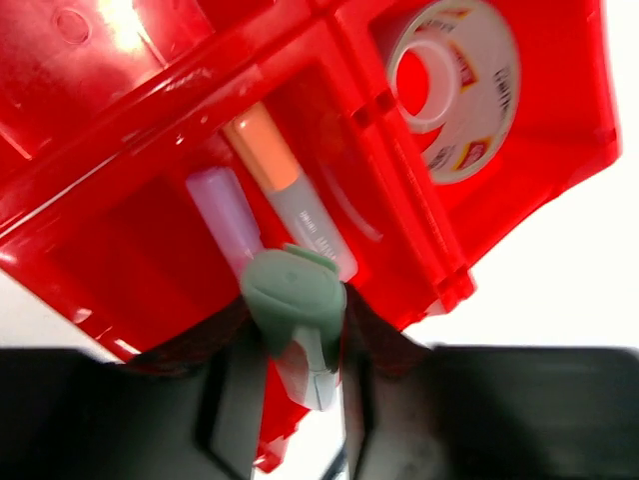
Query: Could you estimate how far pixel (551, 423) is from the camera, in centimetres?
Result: ~3.1 centimeters
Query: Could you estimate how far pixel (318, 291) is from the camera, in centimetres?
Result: ~9.9 centimeters
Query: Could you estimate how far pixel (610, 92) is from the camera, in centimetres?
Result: ~18.8 centimeters
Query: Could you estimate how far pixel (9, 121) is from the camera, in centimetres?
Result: ~15.6 centimeters
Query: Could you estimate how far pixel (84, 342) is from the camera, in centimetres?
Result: ~19.6 centimeters
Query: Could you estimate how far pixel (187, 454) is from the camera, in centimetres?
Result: ~6.1 centimeters
